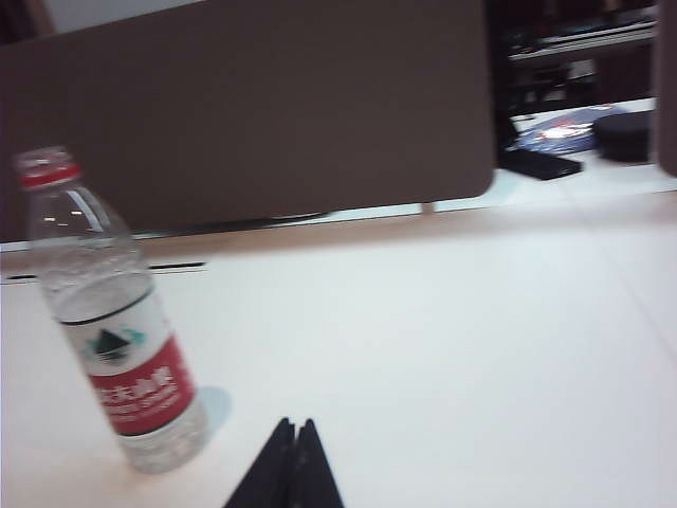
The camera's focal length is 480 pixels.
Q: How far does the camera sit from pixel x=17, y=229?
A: About 94.2 centimetres from the camera.
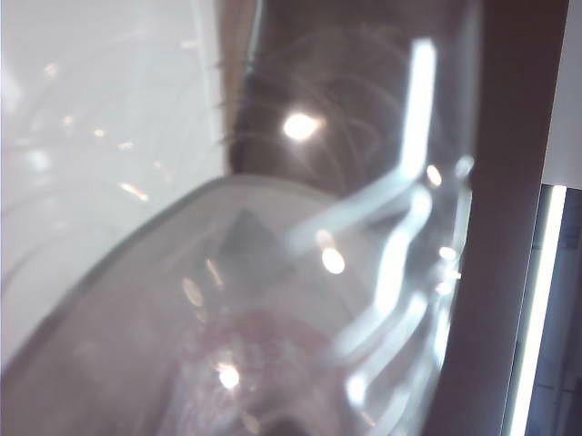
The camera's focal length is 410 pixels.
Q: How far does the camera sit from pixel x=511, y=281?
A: About 40.8 centimetres from the camera.
